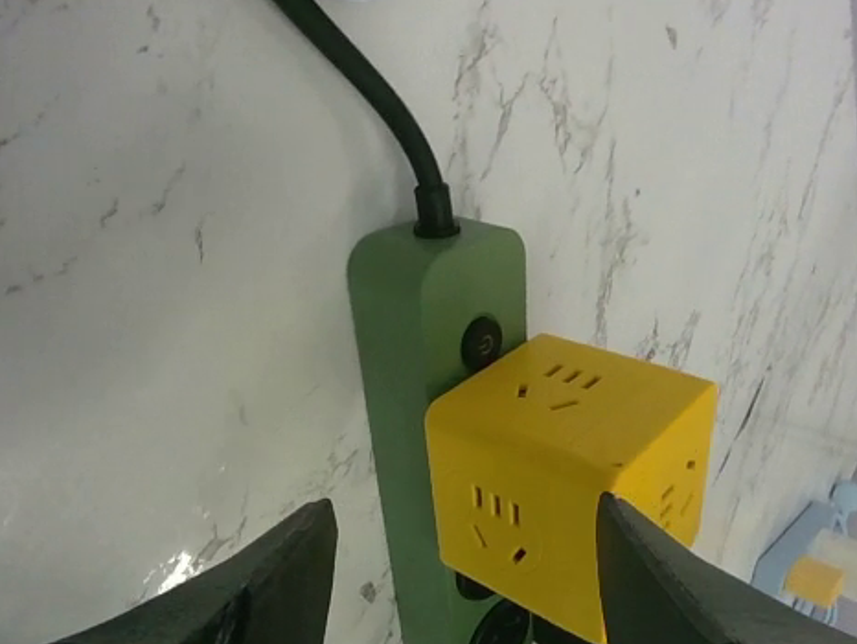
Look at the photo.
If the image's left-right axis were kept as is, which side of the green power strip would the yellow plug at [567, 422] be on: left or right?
right

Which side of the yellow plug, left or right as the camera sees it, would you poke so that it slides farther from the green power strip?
left

